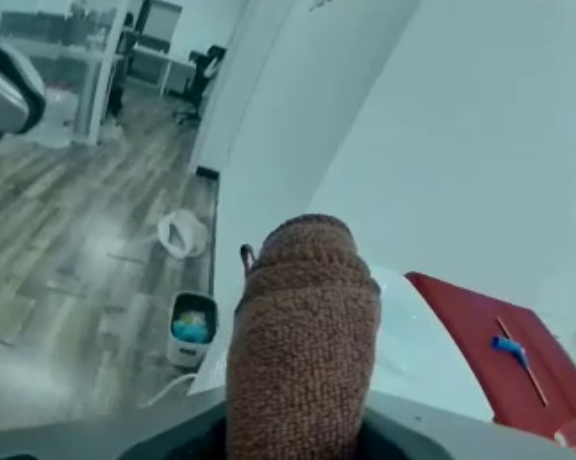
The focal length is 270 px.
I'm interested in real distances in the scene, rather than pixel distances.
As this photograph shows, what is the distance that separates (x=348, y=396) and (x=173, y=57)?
19.230 feet

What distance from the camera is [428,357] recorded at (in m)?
0.267

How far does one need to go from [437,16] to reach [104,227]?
1673mm

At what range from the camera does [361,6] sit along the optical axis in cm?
58.9

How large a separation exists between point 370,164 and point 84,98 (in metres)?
2.516

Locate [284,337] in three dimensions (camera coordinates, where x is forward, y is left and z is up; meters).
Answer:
(0.065, 0.001, -0.027)

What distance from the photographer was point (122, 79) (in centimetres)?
279.2

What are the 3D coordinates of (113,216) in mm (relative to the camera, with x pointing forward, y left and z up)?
(1464, 1052, 93)

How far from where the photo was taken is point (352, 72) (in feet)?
1.761

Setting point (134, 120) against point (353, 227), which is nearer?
point (353, 227)

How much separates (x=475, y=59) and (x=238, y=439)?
0.677m

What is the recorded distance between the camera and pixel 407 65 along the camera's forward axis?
0.431 m

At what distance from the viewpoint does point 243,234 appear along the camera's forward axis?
100.1 centimetres

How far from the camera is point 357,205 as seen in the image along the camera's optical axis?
22.81 inches

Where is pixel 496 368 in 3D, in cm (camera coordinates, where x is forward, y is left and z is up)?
(52.5, -52.7, -33.8)

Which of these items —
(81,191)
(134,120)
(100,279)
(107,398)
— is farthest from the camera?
(134,120)

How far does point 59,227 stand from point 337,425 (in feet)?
5.513

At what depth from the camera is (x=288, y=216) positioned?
63.7cm

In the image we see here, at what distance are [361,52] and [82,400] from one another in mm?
1271

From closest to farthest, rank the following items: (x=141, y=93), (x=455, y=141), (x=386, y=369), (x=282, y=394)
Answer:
1. (x=282, y=394)
2. (x=386, y=369)
3. (x=455, y=141)
4. (x=141, y=93)

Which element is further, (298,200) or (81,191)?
(81,191)

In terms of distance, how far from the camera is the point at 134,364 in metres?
0.859
